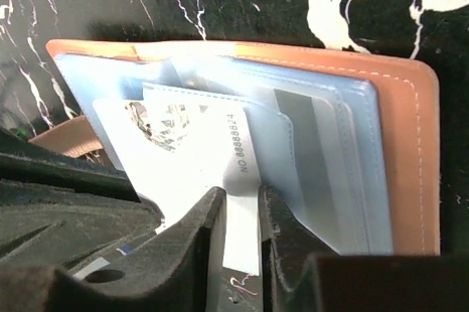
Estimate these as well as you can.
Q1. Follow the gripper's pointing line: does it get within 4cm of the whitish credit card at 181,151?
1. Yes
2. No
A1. 1.

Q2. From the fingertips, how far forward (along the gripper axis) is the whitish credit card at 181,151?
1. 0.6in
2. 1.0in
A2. 1.

